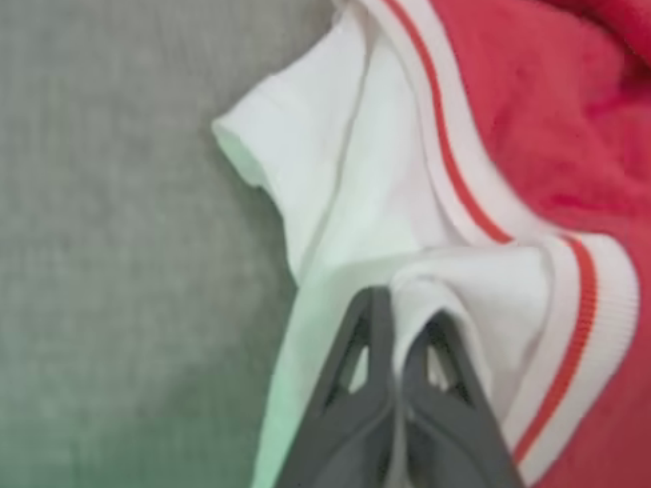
Q: distance between the point at (302, 84) and the point at (144, 424)? Use centimeters. No need to be exact. roughly 7 cm
Taking depth into account, what's the distance between the point at (158, 287) and the point at (299, 31)? Use centimeters. No need to be exact. roughly 7 cm
how far apart the point at (496, 199) and the point at (374, 28)
Use centimeters. No need to be exact. roughly 5 cm
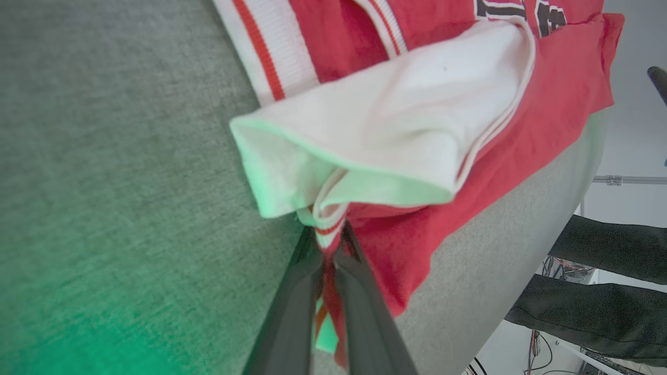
Q: distance between the point at (217, 125) and the point at (143, 347)? Use centimeters. No need to be exact. roughly 6 cm
Taking depth into account, what's the distance between the point at (97, 342) and the point at (264, 65)? Use centimeters. No need to be exact. roughly 9 cm
how far apart the point at (279, 32) and the point at (247, 329)
Use centimeters. No need to be exact. roughly 9 cm
